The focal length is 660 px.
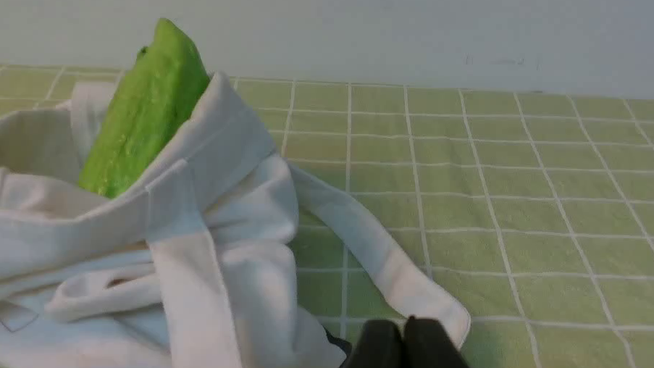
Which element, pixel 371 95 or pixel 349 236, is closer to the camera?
pixel 349 236

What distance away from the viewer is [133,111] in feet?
1.093

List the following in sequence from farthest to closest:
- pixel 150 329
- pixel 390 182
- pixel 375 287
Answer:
1. pixel 390 182
2. pixel 375 287
3. pixel 150 329

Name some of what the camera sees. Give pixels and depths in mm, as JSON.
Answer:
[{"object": "bag", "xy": [107, 274], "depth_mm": 268}]

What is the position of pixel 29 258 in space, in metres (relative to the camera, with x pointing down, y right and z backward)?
(0.028, -0.112, -0.256)

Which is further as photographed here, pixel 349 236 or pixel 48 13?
pixel 48 13

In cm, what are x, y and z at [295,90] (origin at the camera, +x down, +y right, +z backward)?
(-8.0, -2.6, -56.4)

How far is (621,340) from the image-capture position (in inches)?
13.34

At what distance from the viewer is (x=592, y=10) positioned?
1.735 feet

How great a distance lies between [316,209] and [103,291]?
16.3 cm

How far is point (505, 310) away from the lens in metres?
0.355

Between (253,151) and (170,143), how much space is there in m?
0.048

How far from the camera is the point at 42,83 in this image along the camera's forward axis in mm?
554

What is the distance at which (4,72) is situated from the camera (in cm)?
56.4

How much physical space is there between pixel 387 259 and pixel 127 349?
153 mm

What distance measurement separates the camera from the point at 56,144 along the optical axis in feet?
1.190

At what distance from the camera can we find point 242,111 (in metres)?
0.327

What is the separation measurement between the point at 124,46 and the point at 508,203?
13.49 inches
